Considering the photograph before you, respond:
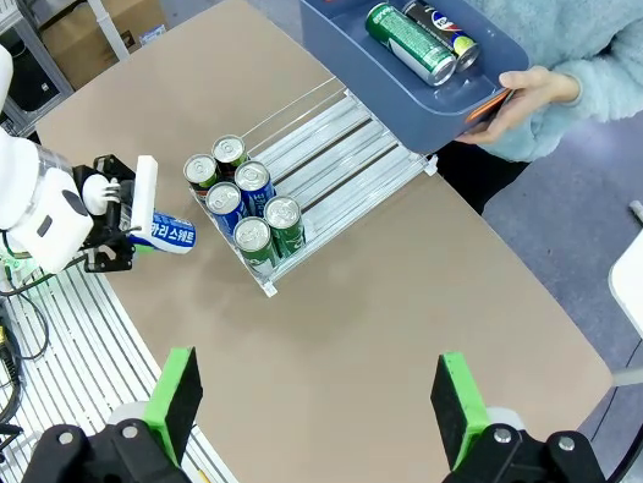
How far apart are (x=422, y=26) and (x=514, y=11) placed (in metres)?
0.142

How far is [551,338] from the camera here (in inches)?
26.55

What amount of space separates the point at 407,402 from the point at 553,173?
157.2 centimetres

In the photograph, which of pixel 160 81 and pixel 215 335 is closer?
pixel 215 335

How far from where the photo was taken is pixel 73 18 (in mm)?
1695

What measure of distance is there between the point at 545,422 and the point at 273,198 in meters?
0.571

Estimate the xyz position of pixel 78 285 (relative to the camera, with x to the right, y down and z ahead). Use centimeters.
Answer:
(-53.2, 9.8, 86.5)

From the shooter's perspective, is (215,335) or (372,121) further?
(372,121)

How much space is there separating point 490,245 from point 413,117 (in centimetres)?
33.9

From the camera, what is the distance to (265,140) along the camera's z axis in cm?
81.8

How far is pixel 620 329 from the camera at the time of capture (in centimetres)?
155.4

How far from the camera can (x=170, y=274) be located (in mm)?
731

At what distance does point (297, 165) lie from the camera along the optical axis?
79.2 centimetres

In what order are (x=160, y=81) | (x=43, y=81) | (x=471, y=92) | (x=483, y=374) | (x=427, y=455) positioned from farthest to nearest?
(x=43, y=81) > (x=160, y=81) > (x=483, y=374) > (x=427, y=455) > (x=471, y=92)

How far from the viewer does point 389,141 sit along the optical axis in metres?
0.804

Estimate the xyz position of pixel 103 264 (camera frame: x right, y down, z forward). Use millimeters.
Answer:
(-247, 27, 459)

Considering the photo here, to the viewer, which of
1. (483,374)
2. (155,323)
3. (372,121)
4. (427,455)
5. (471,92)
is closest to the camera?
(471,92)

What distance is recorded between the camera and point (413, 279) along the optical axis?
2.350 ft

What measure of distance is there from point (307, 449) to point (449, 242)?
41.3cm

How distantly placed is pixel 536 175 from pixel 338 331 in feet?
4.948

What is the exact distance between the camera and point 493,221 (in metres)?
1.730

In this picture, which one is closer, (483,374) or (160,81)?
(483,374)

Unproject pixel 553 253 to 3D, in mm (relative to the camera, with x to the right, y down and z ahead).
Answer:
(972, 53, 1676)
